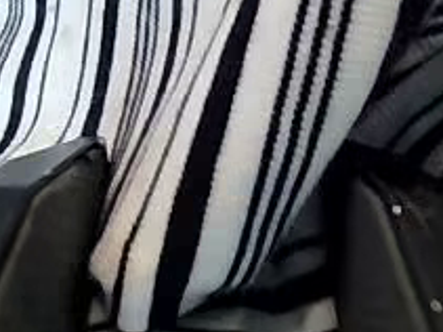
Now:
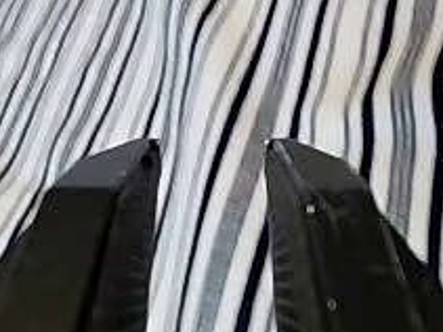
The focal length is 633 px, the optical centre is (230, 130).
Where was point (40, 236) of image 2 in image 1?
on the gripper
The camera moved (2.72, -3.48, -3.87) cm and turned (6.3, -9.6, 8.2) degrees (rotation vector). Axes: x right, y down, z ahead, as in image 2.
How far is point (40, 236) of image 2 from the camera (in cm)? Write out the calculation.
In image 1: it moves with the camera, so can't triangulate
Depth ~ 6.9 cm
